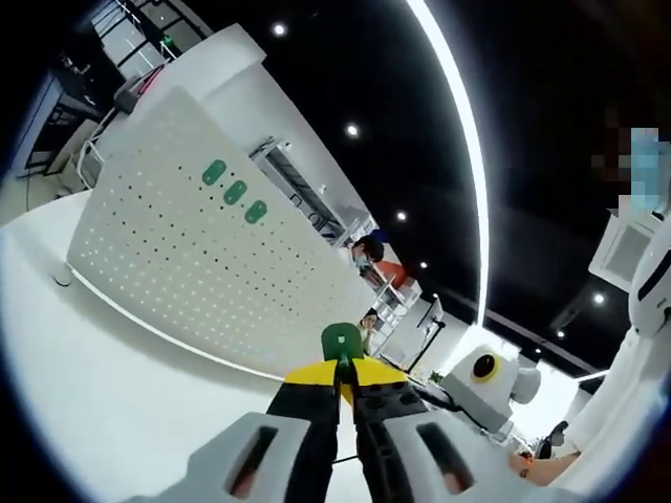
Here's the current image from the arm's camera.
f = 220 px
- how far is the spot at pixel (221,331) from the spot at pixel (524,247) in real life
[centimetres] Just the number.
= 340.7
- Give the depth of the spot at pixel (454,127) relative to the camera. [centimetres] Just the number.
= 178.8
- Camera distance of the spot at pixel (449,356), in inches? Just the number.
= 190.8
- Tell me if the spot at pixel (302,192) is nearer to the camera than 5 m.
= Yes.
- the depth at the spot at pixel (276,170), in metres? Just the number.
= 2.611
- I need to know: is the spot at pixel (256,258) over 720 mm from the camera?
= No.
